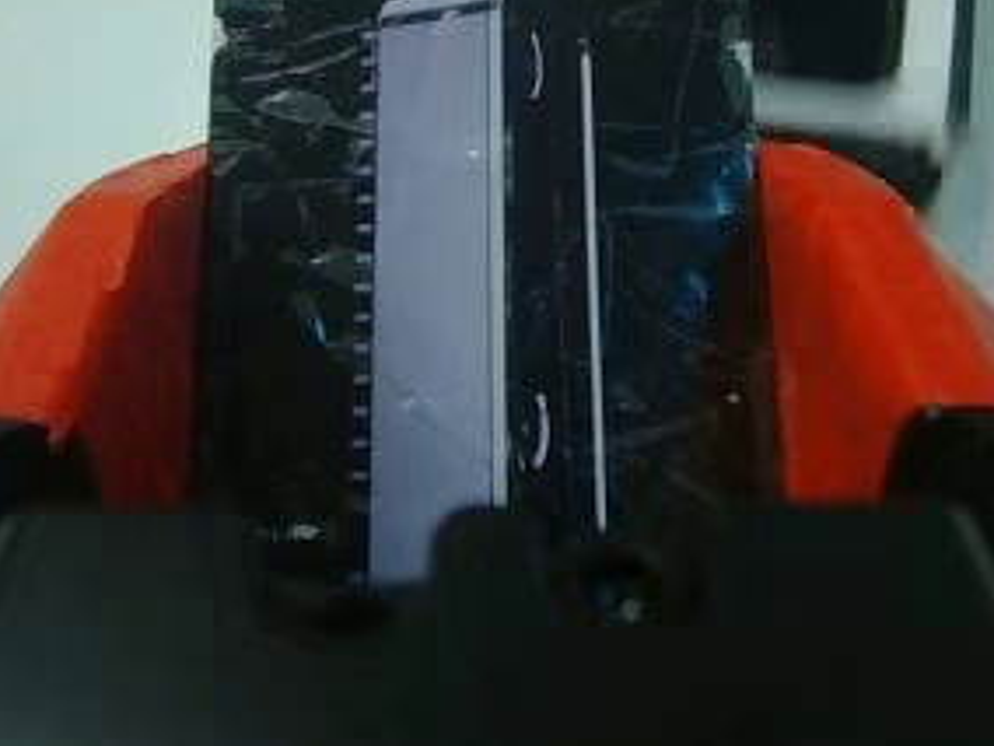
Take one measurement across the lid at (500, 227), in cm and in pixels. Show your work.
True size ≈ 5.5 cm
Endpoints: (211, 227), (757, 227)
Size in the image = 757 - 211 = 546 px
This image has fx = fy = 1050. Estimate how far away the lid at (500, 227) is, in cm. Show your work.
Distance from the camera = focal length * true size / size in the image = 1050 * 5.5 / 546 = 10.6 cm
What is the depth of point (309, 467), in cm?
10.1
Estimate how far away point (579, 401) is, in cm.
10.0
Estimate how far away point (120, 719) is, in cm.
5.0
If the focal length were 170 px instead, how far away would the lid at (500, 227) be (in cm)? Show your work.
Distance from the camera = focal length * true size / size in the image = 170 * 5.5 / 546 = 1.7 cm
